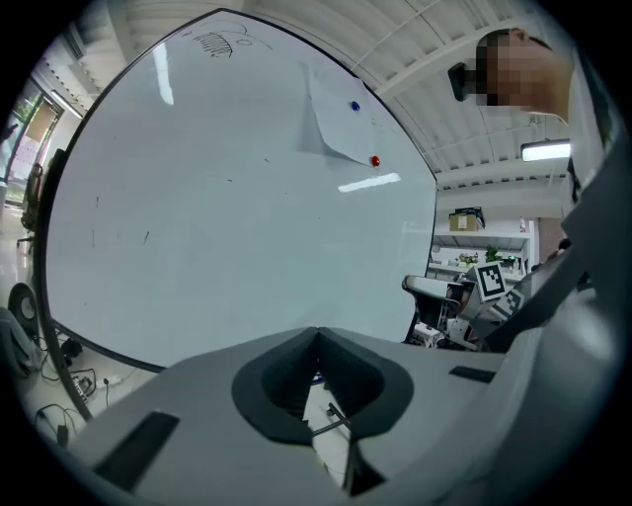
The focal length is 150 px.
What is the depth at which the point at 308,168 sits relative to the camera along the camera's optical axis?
272 mm

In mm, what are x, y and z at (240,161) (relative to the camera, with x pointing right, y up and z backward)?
(-122, 148, -208)

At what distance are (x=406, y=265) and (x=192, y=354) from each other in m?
0.66

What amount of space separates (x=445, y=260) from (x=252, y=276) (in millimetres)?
2291

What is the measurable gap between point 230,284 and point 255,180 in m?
0.18

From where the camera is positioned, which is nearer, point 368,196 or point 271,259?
point 271,259

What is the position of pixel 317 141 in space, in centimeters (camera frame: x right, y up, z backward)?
(0.5, 23.3, -27.5)

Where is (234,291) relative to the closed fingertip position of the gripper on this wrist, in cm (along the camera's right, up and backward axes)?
(-14.2, -1.3, -11.6)

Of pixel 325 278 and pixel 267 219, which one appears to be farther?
pixel 325 278

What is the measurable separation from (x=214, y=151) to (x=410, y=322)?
922mm

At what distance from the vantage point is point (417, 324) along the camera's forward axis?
50.09 inches

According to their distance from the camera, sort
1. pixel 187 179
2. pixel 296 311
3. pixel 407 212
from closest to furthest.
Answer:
pixel 187 179 < pixel 296 311 < pixel 407 212

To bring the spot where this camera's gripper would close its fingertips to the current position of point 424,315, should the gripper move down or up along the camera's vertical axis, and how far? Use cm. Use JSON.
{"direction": "down", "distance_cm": 7.8}

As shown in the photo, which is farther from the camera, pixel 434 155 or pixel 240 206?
pixel 434 155

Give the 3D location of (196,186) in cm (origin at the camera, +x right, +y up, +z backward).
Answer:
(-18.0, 9.9, -17.9)

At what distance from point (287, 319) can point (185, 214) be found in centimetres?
25.8

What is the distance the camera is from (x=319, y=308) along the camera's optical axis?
319mm

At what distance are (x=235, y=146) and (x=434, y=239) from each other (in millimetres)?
2559

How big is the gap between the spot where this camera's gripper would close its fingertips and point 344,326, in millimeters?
305

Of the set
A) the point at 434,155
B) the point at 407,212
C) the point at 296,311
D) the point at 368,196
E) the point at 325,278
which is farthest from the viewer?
the point at 434,155

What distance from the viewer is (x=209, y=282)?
0.20 metres

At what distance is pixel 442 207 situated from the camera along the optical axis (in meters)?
2.13

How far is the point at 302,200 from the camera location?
273 mm

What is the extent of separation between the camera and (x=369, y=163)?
0.36 metres

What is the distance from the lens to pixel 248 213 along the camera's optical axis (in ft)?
0.74

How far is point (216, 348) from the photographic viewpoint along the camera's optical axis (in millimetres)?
212

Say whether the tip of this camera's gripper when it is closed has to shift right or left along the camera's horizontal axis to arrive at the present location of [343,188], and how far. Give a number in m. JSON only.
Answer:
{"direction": "right", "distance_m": 0.056}
